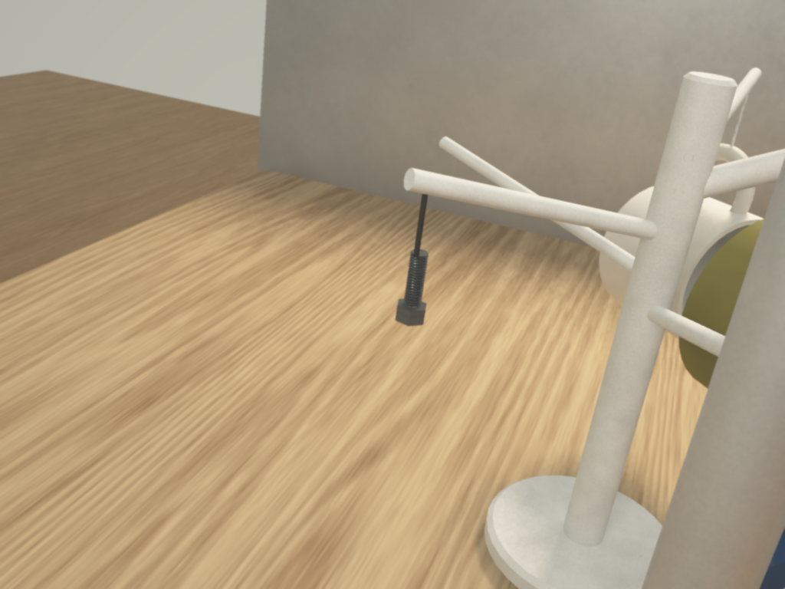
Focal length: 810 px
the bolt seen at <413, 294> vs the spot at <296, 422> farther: spot at <296, 422>
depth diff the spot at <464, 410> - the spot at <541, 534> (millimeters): 137
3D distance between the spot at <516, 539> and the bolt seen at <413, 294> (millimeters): 185
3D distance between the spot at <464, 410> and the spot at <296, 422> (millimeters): 126
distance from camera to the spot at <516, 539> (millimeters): 454
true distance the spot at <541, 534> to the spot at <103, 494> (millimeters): 253
